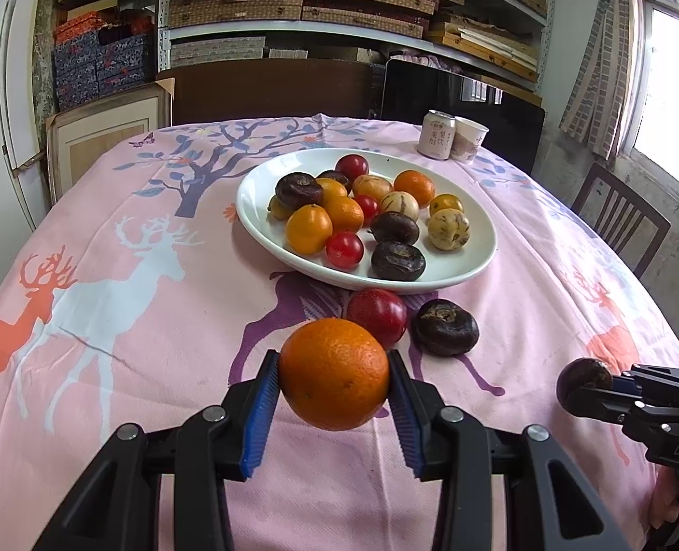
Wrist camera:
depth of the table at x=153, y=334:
170 mm
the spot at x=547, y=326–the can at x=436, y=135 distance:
409 mm
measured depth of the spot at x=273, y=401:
102 mm
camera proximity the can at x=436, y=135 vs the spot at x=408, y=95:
the can at x=436, y=135
